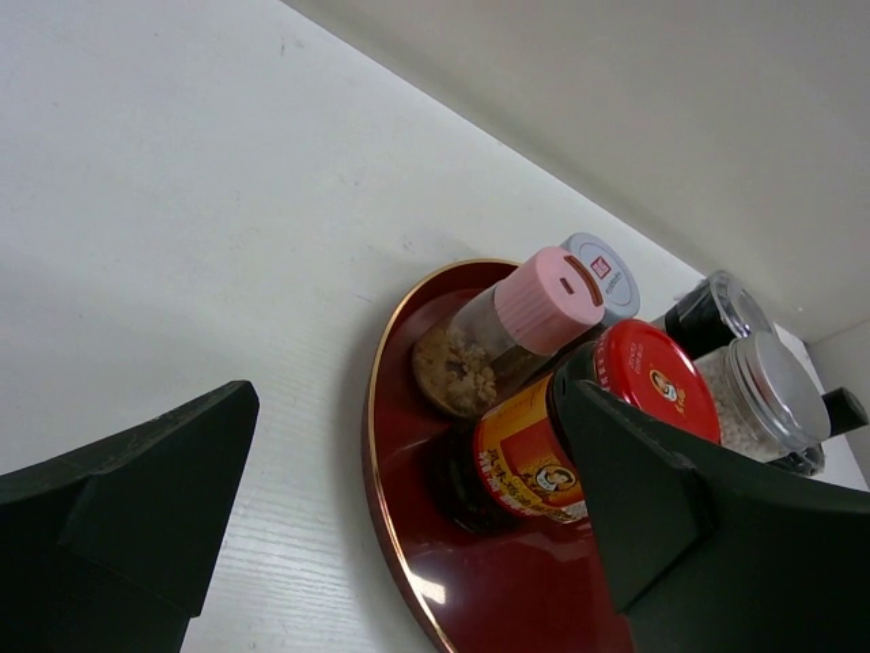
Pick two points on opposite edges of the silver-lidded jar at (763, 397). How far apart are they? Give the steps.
Physical size ≈ 5.5 cm
Endpoints: (743, 339), (784, 455)
Apparent size = √((784 − 743)² + (455 − 339)²) = 123 px
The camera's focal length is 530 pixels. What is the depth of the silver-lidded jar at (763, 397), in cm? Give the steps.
Depth = focal length × physical size ÷ apparent size = 530 × 5.5 ÷ 123 = 23.7 cm
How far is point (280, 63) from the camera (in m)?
0.403
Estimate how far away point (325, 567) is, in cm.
24.2
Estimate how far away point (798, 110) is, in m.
0.513
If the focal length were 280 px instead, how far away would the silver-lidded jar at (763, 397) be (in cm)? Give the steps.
Depth = focal length × physical size ÷ apparent size = 280 × 5.5 ÷ 123 = 12.5 cm
